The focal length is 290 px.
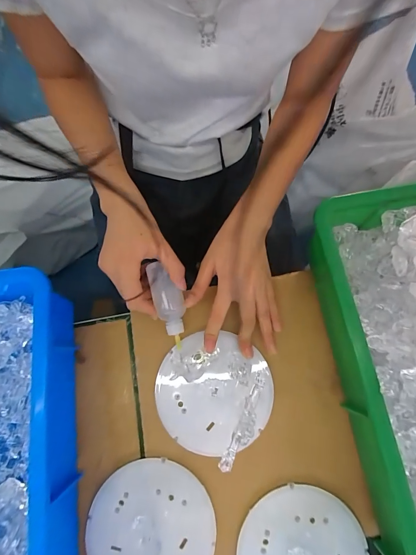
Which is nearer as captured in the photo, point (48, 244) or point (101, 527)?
point (101, 527)

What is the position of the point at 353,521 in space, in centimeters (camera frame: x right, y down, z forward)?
(15.1, 25.2, 30.2)

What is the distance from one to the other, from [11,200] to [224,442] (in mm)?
799

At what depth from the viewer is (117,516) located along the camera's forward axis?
303 millimetres

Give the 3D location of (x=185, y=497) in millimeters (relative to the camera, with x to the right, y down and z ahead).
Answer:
(-23, 232, 308)

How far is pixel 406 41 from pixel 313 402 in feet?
2.743

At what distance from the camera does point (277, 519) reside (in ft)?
0.997

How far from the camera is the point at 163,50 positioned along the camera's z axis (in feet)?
0.843

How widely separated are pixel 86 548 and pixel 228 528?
0.483 feet

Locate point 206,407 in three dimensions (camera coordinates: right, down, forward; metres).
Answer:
(-0.001, 0.144, 0.325)

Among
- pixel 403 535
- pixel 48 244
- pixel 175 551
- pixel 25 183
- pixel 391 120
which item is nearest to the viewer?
pixel 403 535

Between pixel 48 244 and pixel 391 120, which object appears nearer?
pixel 391 120

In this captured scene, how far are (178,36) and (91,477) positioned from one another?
0.436 metres

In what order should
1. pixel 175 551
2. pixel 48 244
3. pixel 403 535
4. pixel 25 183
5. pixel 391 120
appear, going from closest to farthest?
pixel 403 535 < pixel 175 551 < pixel 391 120 < pixel 25 183 < pixel 48 244

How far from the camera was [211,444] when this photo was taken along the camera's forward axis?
319mm

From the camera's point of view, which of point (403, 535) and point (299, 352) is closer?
point (403, 535)

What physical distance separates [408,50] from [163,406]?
908 mm

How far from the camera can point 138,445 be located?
32.7 cm

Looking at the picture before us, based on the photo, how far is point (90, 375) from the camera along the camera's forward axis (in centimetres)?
34.5

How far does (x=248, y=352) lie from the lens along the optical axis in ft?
1.095

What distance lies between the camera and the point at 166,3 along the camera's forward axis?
8.60 inches

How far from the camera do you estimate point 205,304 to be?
0.349m

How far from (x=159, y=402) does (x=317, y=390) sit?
0.590 feet
